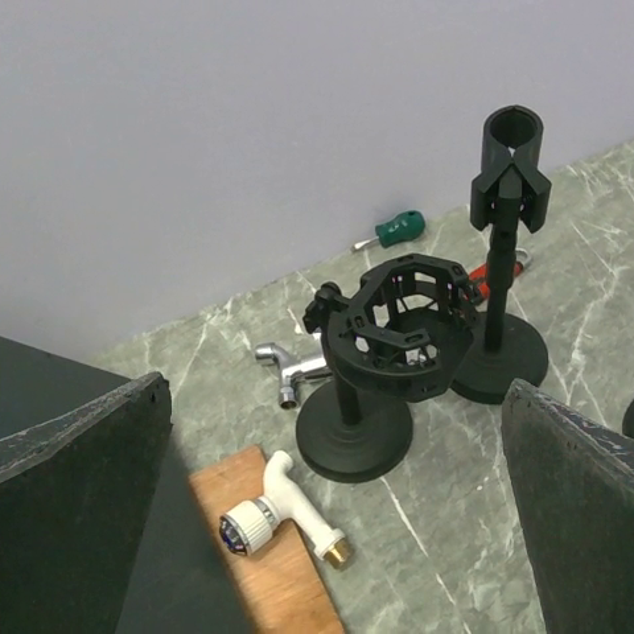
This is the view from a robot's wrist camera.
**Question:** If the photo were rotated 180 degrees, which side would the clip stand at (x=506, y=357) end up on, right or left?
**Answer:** Left.

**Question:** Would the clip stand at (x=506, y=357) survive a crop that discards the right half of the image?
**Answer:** No.

